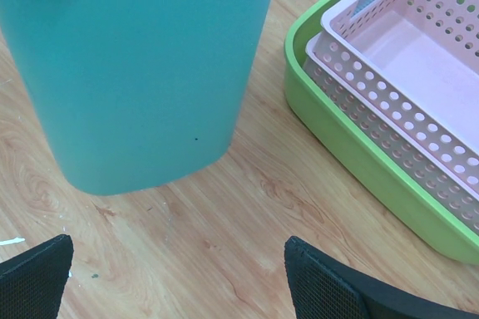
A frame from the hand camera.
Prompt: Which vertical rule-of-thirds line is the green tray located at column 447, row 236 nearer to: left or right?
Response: Right

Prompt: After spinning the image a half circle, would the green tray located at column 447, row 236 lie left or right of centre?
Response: Left

